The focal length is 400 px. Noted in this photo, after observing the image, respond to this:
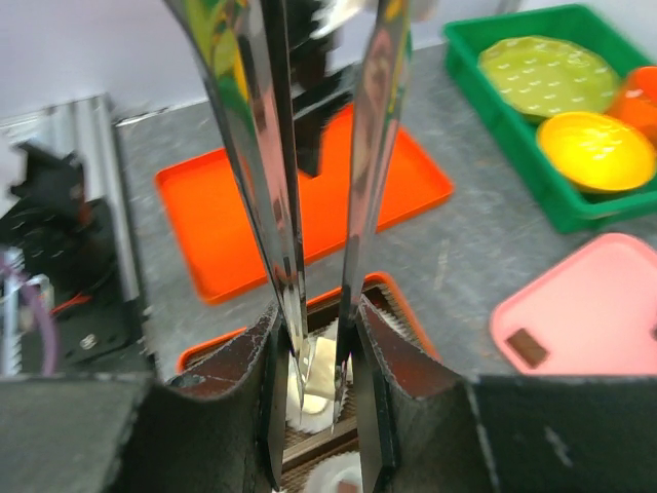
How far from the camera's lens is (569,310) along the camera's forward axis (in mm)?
411

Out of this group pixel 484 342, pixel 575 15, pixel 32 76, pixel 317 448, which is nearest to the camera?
pixel 317 448

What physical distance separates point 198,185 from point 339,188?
178 mm

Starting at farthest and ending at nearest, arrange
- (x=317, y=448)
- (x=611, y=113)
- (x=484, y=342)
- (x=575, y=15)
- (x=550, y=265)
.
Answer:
(x=575, y=15) → (x=611, y=113) → (x=550, y=265) → (x=484, y=342) → (x=317, y=448)

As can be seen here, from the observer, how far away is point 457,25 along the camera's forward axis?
59.0cm

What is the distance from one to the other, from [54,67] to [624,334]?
30.32 inches

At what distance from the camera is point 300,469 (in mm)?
317

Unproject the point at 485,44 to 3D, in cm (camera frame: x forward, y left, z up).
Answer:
(62.7, -25.0, 32.0)

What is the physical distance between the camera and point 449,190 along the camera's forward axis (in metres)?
0.491

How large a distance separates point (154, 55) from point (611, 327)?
26.68 inches

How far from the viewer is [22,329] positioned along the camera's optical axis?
0.406 metres

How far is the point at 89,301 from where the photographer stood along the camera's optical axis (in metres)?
0.411

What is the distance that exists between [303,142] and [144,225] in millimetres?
273

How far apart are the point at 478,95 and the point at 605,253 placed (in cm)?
26.2

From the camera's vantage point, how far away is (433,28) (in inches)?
27.24

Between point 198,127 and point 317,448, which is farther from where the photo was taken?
point 198,127

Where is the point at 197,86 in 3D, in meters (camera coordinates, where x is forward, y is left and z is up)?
(0.650, 0.210, 0.262)

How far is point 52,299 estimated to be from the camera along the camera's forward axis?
0.409 m

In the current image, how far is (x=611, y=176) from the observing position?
45.5 centimetres

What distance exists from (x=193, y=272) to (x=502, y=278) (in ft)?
1.102

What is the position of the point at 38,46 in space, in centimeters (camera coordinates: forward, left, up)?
(52.3, 37.9, 26.4)

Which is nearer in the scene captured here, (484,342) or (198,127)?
(484,342)
